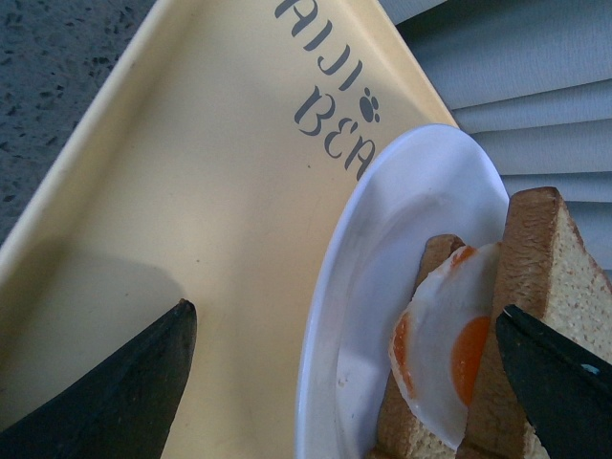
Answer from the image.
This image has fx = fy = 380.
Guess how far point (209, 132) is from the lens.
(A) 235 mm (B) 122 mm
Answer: B
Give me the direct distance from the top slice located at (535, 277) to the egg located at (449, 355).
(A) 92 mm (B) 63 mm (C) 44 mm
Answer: C
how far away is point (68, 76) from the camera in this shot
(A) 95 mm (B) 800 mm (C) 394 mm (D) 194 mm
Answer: A
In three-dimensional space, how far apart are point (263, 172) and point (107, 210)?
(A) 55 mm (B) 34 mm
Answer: A
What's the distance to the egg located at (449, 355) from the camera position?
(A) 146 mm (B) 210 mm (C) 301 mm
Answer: A
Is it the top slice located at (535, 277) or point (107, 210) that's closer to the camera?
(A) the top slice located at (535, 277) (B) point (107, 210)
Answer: B
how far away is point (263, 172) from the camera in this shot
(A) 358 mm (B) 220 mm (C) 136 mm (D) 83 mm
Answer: C
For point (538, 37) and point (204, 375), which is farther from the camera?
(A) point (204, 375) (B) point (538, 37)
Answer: B
